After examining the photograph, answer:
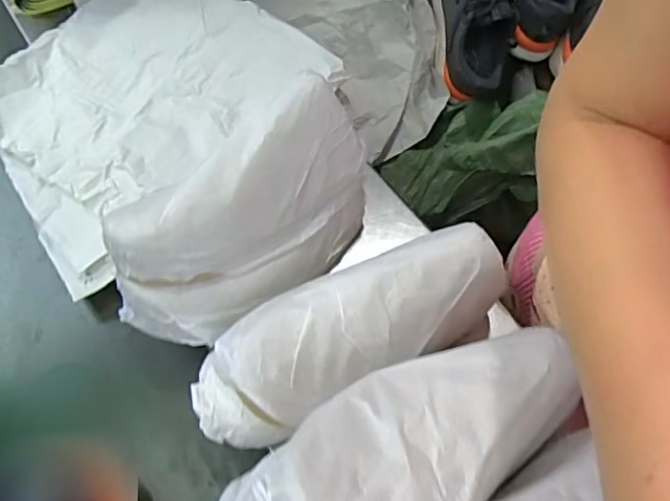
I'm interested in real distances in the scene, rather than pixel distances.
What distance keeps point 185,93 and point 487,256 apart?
40.9 centimetres

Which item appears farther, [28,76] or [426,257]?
[28,76]

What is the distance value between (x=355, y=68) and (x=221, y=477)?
0.683 metres

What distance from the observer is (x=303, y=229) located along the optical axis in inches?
18.03

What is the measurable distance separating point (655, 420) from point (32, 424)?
631 millimetres

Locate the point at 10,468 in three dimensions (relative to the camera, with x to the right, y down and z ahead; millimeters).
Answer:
(-353, 238, 583)

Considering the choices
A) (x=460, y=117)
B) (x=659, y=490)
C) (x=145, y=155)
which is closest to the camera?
(x=659, y=490)

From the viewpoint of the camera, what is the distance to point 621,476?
16.3 cm

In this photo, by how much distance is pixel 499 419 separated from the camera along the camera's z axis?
30.3cm

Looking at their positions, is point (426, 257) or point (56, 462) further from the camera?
point (56, 462)

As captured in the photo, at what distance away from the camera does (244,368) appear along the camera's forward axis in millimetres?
376

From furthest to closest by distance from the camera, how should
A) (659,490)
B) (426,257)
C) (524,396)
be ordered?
(426,257), (524,396), (659,490)

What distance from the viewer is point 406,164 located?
2.887 ft

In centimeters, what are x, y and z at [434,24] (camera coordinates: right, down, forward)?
(17.0, -38.9, 92.2)

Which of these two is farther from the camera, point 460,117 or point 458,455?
point 460,117

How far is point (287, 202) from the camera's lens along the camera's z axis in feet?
1.429

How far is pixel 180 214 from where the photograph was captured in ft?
1.304

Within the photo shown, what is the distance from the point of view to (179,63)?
63.6cm

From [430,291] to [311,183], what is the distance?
0.441 feet

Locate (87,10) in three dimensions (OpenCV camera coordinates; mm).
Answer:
(-313, -303, 678)

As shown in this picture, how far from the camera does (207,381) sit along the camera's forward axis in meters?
0.407

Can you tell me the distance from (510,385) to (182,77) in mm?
508

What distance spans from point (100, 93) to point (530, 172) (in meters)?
0.618
